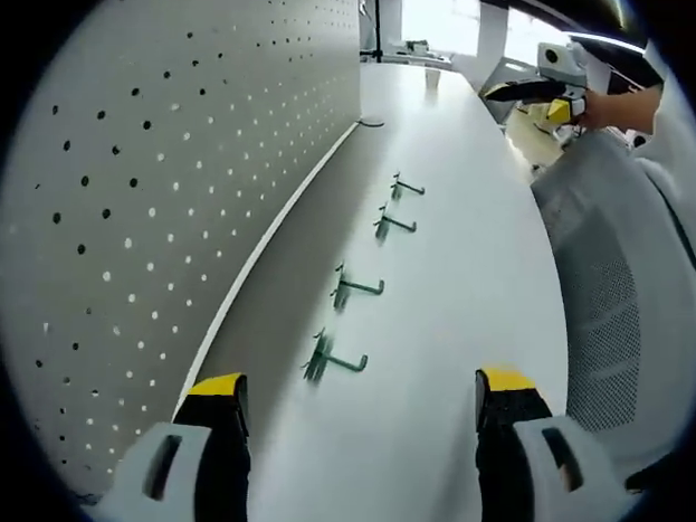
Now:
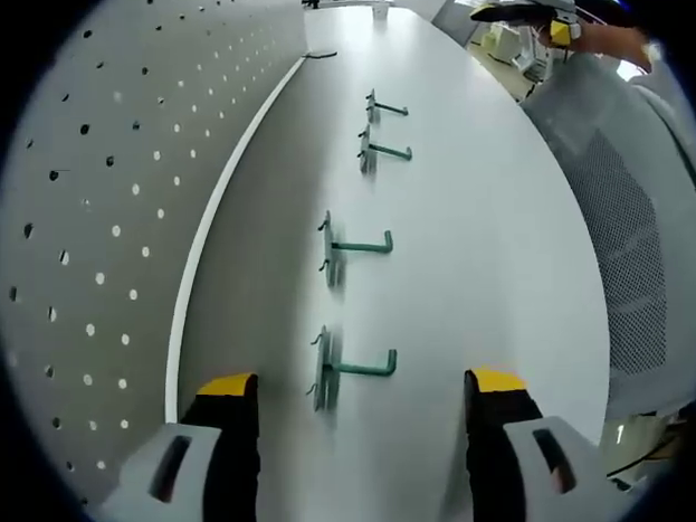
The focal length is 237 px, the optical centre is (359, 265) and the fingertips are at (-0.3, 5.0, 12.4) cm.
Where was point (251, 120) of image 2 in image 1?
[299, 185]
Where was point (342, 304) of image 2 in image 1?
[340, 320]
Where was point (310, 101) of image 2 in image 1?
[351, 171]
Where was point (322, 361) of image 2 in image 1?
[317, 349]
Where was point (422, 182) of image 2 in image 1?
[418, 250]
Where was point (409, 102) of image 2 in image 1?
[430, 181]
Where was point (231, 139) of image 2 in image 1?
[277, 201]
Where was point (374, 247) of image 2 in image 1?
[370, 288]
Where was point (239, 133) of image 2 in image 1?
[285, 198]
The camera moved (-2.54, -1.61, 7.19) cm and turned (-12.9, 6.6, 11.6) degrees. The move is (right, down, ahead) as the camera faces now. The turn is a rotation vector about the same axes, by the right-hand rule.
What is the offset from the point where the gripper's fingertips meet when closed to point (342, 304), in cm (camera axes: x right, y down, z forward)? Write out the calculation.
Same point in image 1: (340, 320)
Lens distortion: small
With the camera's turn undone = (340, 320) rotated by (12.9, -6.6, -11.6) degrees = (319, 272)
Disparity in y = 272 − 304 = -32 px
Pixels from centre = 272 − 265 = 7 px
Depth = (focal length × move down − pixels from centre × move ahead) ÷ disparity = (237 × (-1.61) − 7 × 7.19) ÷ (-32) = (-381.57 − 50.33) ÷ (-32) = -431.9 ÷ (-32) = 13.5 cm
Right of the camera = (x − centre x) × depth ÷ focal length = (342 − 359) × 13.5 ÷ 237 = -1.0 cm
Down from the camera = (y − centre y) × depth ÷ focal length = (304 − 265) × 13.5 ÷ 237 = 2.2 cm
Offset = (right, down, depth) − fingertips = (-1.0, 2.2, 13.5) − (-0.3, 5.0, 12.4) = (-0.7, -2.8, 1.1) cm
If I closed now, would that point be between the fingertips? no
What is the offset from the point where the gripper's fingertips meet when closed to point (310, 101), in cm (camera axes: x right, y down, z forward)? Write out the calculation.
Same point in image 1: (351, 171)
Lens distortion: too large to triangulate
Depth ≈ 22.2 cm
Right of the camera ≈ -5.7 cm
Down from the camera ≈ -19.0 cm
Offset = (right, down, depth) − fingertips = (-5.7, -19.0, 22.2) − (-0.3, 5.0, 12.4) = (-5.4, -24.0, 9.8) cm
If I closed now, would that point be between the fingertips? no
